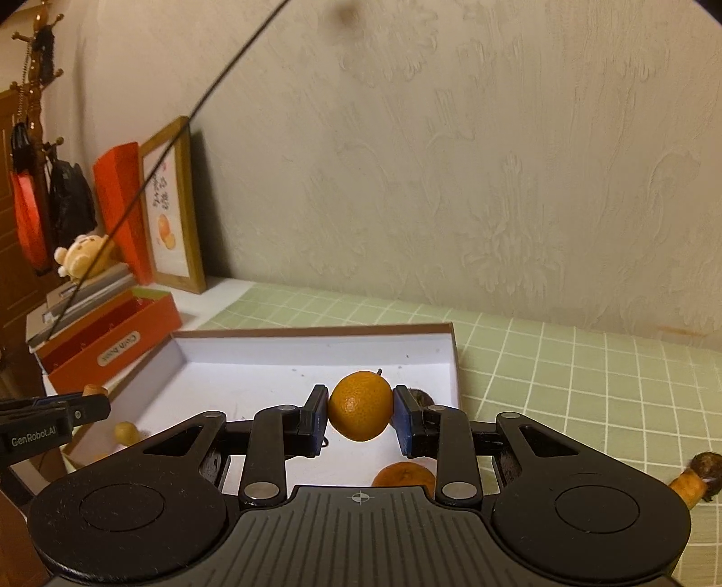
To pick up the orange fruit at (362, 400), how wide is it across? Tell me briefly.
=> Maybe 25 mm.
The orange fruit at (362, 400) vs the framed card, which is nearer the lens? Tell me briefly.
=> The orange fruit is nearer the lens.
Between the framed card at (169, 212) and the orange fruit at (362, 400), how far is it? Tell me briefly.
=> Estimated: 638 mm.
